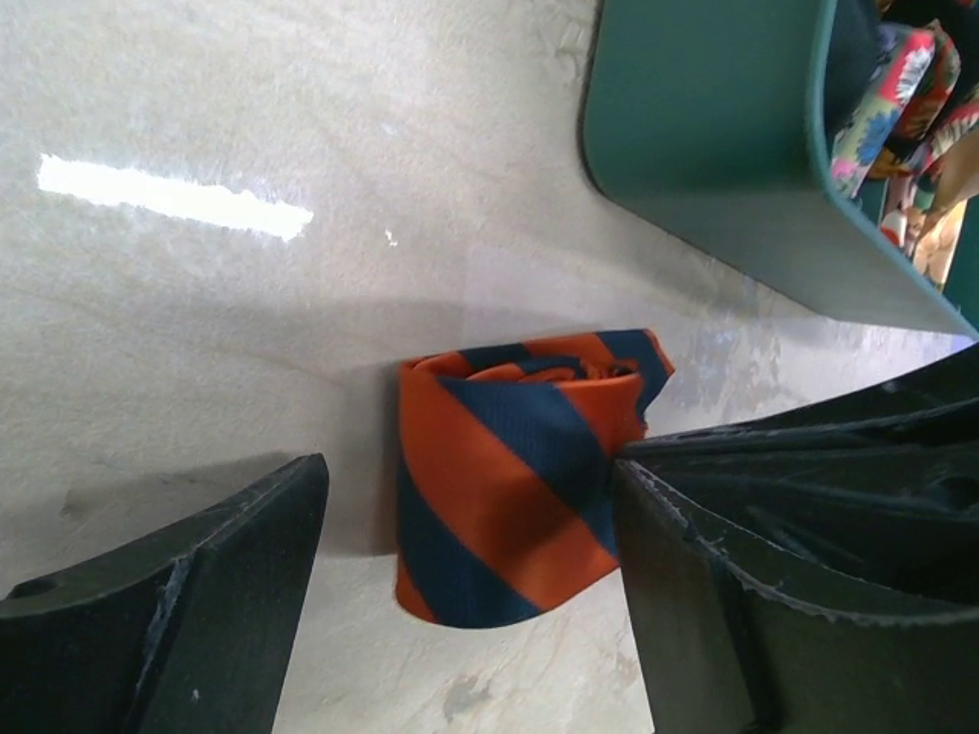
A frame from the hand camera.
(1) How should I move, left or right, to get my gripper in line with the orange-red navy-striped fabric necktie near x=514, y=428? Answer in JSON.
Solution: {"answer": "right"}
